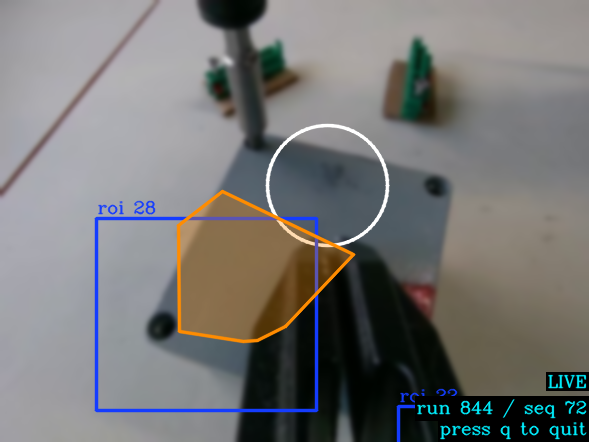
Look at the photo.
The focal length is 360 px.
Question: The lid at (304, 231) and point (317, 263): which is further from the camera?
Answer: The lid at (304, 231)

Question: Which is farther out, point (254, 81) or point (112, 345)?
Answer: Point (112, 345)

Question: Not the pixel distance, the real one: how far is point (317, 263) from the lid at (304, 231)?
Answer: Around 2.9 cm

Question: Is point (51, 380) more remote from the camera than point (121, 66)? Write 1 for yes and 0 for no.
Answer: 0

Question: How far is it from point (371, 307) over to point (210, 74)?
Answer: Around 17.7 cm

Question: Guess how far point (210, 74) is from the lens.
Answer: Around 20.1 cm

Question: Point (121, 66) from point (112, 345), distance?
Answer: Around 17.7 cm

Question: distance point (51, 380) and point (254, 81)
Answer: Around 13.6 cm

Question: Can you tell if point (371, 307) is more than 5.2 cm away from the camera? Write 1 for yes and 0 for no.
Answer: 1

